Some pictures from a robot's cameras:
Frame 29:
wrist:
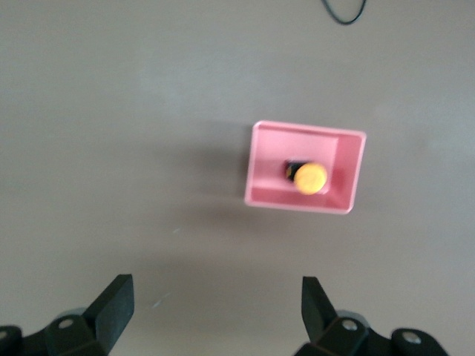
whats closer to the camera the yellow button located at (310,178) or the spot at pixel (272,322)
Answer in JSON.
{"answer": "yellow button located at (310,178)"}
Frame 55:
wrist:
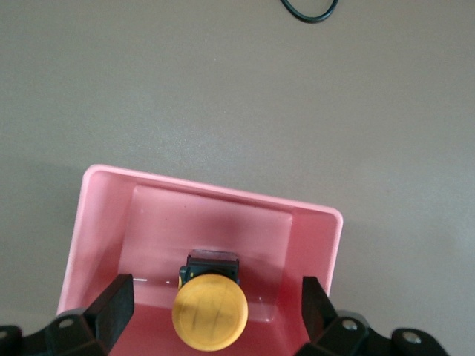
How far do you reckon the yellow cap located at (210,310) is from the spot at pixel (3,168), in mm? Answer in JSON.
{"answer_mm": 192}
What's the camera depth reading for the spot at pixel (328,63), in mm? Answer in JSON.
{"answer_mm": 240}
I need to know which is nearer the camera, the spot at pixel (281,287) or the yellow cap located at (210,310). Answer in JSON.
{"answer": "yellow cap located at (210,310)"}
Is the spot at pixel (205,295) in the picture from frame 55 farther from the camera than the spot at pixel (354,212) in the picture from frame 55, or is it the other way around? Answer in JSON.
{"answer": "spot at pixel (354,212) in the picture from frame 55"}
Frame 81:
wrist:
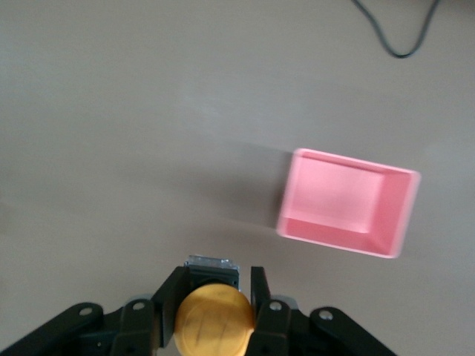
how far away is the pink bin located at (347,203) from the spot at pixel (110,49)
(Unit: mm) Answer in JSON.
{"answer_mm": 399}
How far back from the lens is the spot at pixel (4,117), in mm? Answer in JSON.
{"answer_mm": 415}
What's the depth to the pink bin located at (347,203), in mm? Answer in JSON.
{"answer_mm": 409}
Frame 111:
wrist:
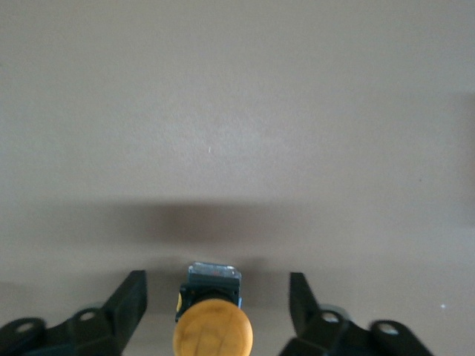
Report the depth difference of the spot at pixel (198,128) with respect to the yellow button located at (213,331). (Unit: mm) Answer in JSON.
{"answer_mm": 77}
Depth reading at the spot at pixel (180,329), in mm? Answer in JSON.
{"answer_mm": 140}
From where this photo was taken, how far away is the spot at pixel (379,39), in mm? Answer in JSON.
{"answer_mm": 230}
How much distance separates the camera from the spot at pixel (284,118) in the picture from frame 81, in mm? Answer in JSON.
{"answer_mm": 400}
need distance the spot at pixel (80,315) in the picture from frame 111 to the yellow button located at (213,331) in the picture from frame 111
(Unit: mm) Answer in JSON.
{"answer_mm": 115}
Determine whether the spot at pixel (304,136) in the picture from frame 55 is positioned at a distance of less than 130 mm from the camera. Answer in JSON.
{"answer": false}
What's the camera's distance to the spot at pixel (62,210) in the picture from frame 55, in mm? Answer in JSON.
{"answer_mm": 217}
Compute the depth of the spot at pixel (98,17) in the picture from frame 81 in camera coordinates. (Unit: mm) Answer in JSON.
{"answer_mm": 395}
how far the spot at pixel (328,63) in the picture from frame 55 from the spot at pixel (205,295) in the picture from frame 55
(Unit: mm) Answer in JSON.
{"answer_mm": 205}
